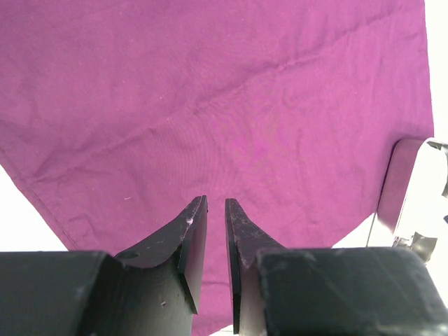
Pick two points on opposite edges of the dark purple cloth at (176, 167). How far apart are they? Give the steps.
Actual size ≈ 52.8 cm
Opposite edges: (4, 167), (386, 167)
Apparent size = 386 - 4 = 382 px
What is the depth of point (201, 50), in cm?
30.0
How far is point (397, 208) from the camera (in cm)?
44.8
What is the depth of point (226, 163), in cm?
34.2
